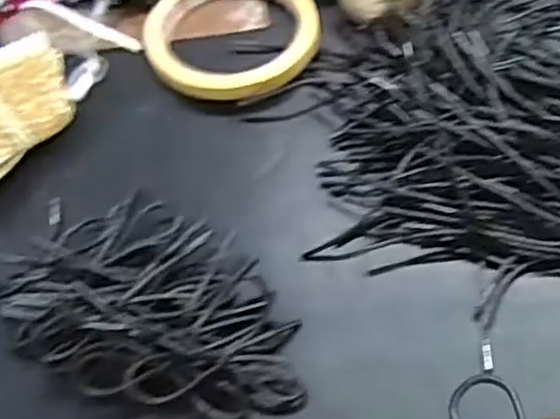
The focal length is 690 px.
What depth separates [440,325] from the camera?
1.049 feet

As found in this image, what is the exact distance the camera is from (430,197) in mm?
331

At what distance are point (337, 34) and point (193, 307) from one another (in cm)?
19.0

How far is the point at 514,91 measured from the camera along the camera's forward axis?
0.336 m

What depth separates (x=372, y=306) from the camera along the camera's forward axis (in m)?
0.334

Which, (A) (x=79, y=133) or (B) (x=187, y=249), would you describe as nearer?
(B) (x=187, y=249)

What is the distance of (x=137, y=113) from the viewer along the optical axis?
1.342 feet

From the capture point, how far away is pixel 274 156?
38.4cm

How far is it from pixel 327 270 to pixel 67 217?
132 millimetres

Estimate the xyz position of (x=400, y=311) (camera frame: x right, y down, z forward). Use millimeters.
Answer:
(59, 50, 330)

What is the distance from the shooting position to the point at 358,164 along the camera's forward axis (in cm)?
36.9

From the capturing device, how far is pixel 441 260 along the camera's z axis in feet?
1.131

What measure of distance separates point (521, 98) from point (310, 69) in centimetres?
12.8

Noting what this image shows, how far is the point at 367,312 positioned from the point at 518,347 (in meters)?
0.075

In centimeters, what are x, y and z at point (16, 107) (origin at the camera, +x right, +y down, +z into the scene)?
(-12.7, -5.0, 39.3)

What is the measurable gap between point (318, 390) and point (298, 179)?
0.375 ft

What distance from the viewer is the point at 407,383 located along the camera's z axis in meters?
0.306

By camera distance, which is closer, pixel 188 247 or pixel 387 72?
pixel 188 247

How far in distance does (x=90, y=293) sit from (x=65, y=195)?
0.084 m

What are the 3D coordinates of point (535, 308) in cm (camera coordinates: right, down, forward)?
(12.2, 4.8, 31.1)
